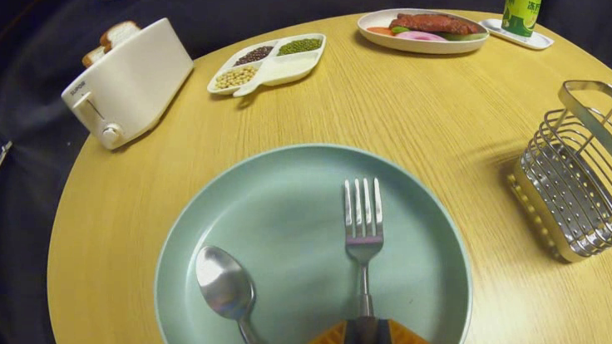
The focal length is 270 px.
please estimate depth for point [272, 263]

168 mm

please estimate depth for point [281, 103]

298 mm

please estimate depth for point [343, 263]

157 mm

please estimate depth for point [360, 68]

313 mm

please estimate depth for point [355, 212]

174 mm

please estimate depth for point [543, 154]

130 mm

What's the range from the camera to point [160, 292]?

147 mm

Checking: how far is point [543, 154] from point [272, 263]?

201 mm

